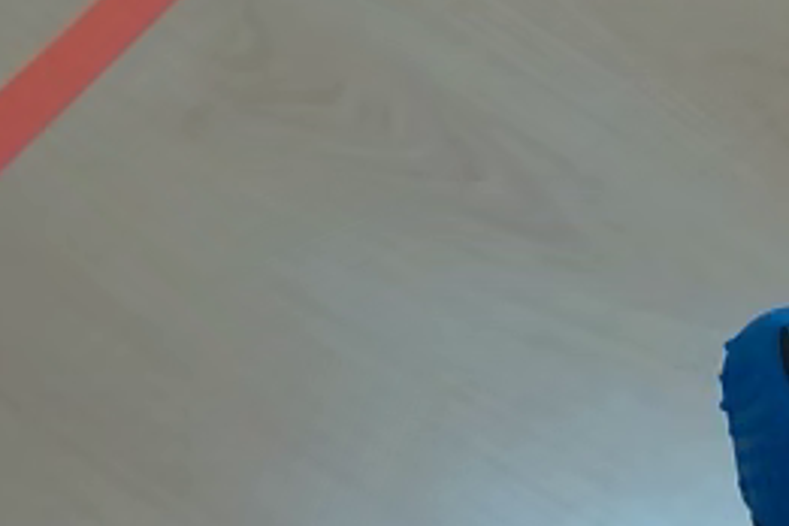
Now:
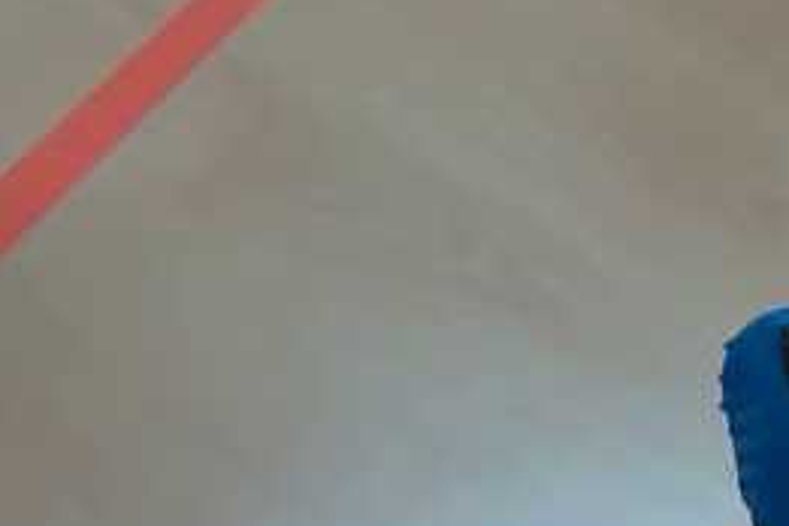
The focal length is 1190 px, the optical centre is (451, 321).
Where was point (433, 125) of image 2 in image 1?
[445, 45]
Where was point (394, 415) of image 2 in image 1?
[407, 351]
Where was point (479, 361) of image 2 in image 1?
[499, 291]
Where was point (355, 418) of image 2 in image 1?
[364, 356]
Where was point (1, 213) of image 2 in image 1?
out of view
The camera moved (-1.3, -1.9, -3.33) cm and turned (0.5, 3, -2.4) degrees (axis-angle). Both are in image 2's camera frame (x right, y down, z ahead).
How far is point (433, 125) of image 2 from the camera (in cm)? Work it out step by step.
Match in image 1: (445, 45)
Lens distortion: small
Without the rotation = (445, 45) rotated by (-0.5, -3, 2.4) degrees = (394, 54)
Disparity in y = 54 − 125 = -71 px
Pixels from centre = 54 − 321 = -267 px
Depth = (focal length × move down − pixels from centre × move ahead) / disparity = (1190 × (-1.9) − (-267) × (-3.33)) / (-71) = (-2261 − 889.11) / (-71) = -3150.11 / (-71) = 44.4 cm
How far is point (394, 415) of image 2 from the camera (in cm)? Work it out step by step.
Match in image 1: (407, 351)
Lens distortion: small
Without the rotation = (407, 351) rotated by (-0.5, -3, 2.4) degrees = (343, 358)
Disparity in y = 358 − 415 = -57 px
Pixels from centre = 358 − 321 = 37 px
Depth = (focal length × move down − pixels from centre × move ahead) / disparity = (1190 × (-1.9) − 37 × (-3.33)) / (-57) = (-2261 − (-123.21)) / (-57) = -2137.79 / (-57) = 37.5 cm
